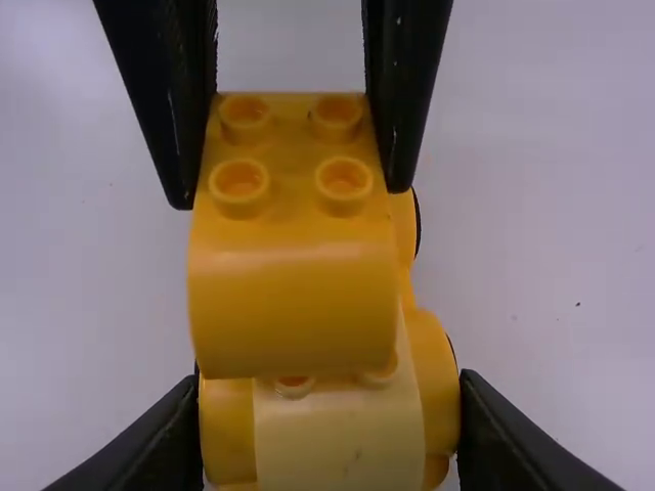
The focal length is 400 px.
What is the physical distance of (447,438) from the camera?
7.3cm

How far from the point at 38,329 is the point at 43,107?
98 millimetres

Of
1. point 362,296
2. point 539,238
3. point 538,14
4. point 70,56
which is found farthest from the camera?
point 538,14

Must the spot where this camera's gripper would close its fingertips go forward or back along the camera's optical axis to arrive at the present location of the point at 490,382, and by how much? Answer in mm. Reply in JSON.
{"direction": "forward", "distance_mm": 19}

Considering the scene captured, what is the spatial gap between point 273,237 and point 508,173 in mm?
123

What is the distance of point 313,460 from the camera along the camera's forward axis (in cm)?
7.1

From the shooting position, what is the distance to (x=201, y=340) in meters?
0.061

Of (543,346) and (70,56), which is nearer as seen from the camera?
(543,346)

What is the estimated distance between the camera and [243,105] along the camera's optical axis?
74mm

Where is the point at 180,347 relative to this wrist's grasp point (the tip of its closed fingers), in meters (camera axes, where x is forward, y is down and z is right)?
(0.021, -0.007, -0.043)

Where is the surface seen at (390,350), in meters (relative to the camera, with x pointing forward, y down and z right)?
(0.066, 0.017, 0.010)

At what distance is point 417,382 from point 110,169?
0.131 meters

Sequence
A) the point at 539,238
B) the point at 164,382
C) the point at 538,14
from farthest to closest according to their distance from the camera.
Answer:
the point at 538,14 → the point at 539,238 → the point at 164,382

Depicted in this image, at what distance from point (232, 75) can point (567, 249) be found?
151mm

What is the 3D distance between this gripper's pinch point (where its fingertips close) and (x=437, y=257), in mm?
62

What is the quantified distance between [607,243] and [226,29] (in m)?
0.187

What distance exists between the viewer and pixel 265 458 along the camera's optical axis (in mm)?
71

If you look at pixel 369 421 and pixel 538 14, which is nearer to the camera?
pixel 369 421

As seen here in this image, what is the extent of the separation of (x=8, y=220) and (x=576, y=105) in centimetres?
22.7

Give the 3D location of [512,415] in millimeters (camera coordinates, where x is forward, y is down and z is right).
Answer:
(70, 29, 32)

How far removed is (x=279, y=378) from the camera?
0.233 feet

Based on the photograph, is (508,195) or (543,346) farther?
(508,195)

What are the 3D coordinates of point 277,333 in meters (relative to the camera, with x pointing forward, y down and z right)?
(0.061, 0.013, -0.008)

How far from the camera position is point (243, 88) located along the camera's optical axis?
0.171m

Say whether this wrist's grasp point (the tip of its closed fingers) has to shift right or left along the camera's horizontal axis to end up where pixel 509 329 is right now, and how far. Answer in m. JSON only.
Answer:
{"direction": "right", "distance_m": 0.054}

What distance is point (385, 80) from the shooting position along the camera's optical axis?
0.204 feet

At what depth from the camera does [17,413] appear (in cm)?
10.5
